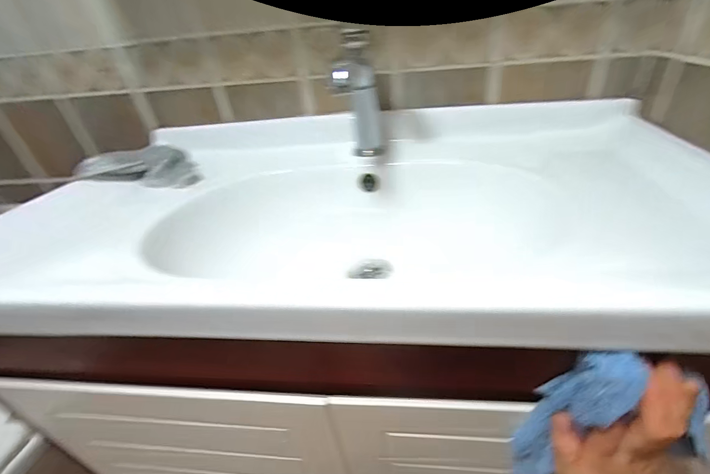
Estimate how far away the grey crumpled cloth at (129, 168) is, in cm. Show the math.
Endpoints: (74, 169), (201, 174)
True span ~ 18.5 cm
Span in the image = sqrt((201 - 74)**2 + (174 - 169)**2) = 127 px
Focal length ~ 340 px
Depth = focal length * true span / span in the image = 340 * 18.5 / 127 = 49.5 cm
